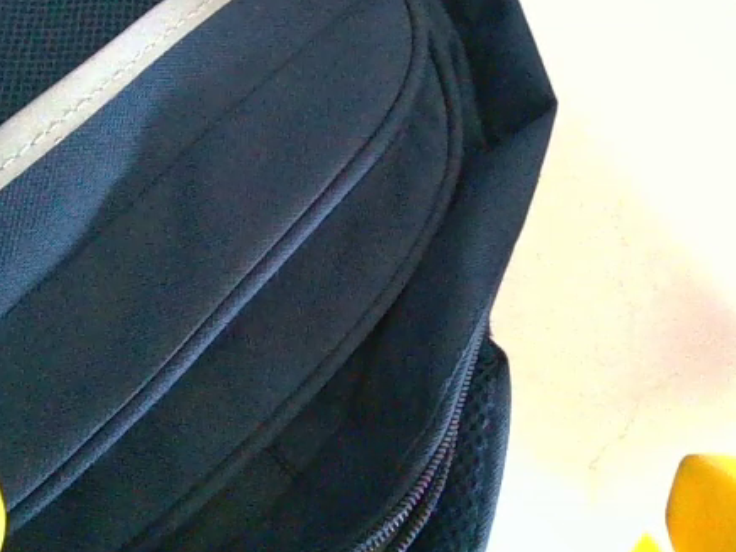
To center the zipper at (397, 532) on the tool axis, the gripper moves 1.6 cm right and 5.7 cm down.
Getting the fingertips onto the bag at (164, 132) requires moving 3.9 cm left, 2.9 cm up and 8.1 cm forward.
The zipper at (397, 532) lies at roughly 15.6 cm from the camera.
